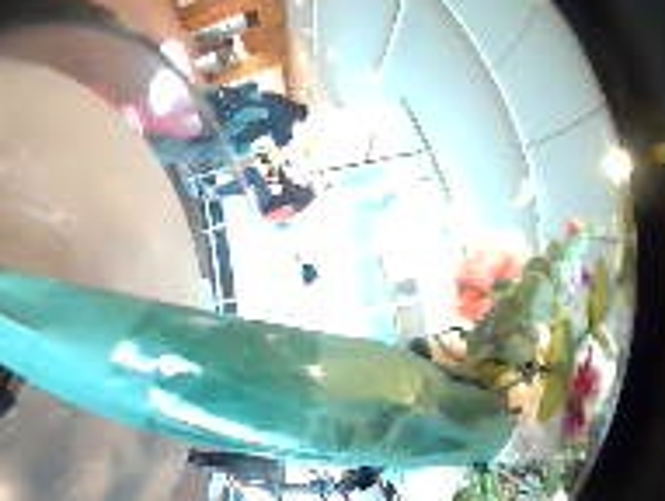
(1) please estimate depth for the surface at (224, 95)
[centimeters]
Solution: 199 centimeters
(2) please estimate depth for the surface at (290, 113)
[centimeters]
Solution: 228 centimeters
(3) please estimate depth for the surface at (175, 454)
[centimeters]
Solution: 36 centimeters
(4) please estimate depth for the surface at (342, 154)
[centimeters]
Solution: 527 centimeters
